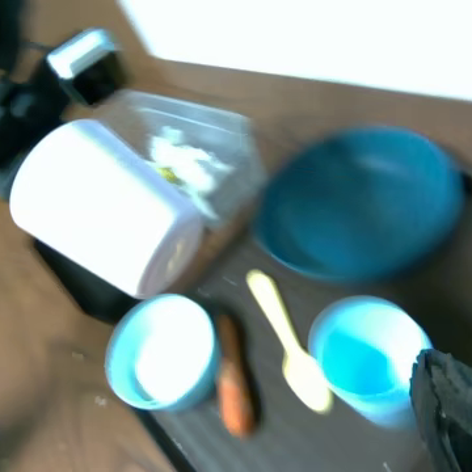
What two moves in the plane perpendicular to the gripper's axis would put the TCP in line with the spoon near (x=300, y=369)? right: 0.098 m, then down: 0.207 m
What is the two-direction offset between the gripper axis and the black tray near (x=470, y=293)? right: 0.241 m, then down: 0.130 m
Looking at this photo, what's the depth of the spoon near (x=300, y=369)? 0.395 m
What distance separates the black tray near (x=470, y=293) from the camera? 0.371 m
